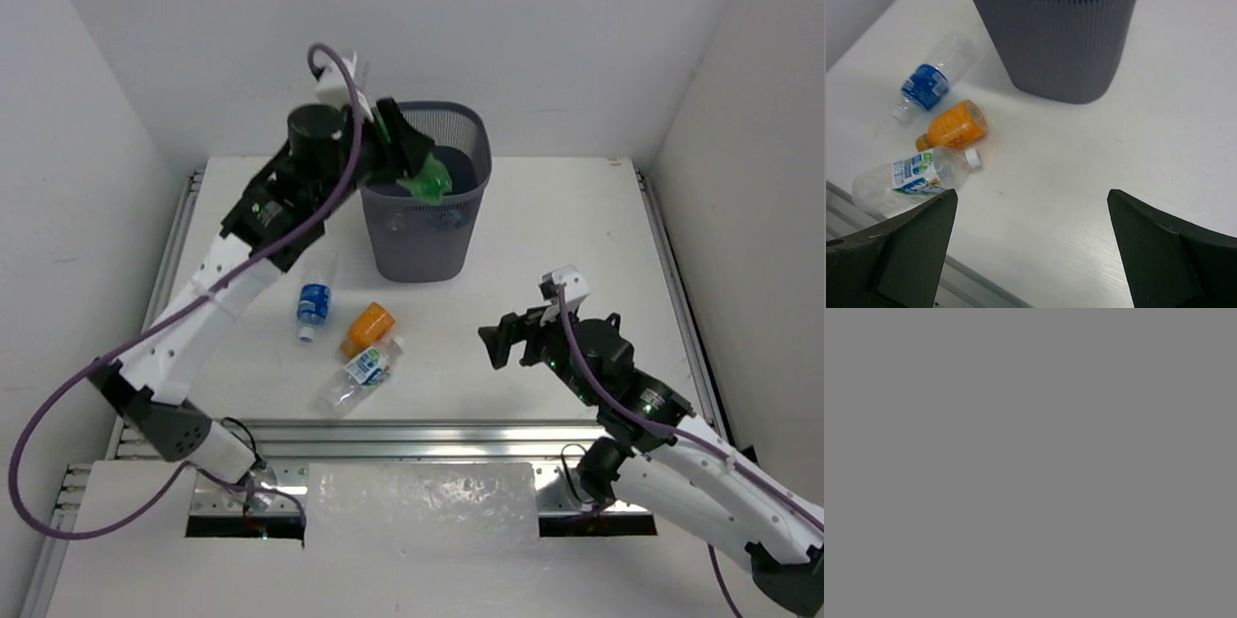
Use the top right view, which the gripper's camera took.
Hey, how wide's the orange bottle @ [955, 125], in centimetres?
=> roughly 6.3 centimetres
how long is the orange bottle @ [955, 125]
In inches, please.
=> It measures roughly 4.7 inches.
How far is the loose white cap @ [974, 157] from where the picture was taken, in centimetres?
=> About 38.3 centimetres from the camera.
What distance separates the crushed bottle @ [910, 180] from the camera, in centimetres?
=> Somewhere near 36.2 centimetres.
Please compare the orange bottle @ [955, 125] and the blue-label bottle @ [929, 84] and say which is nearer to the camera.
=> Going with the orange bottle.
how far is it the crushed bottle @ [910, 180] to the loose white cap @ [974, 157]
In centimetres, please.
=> Roughly 9.6 centimetres in a straight line.
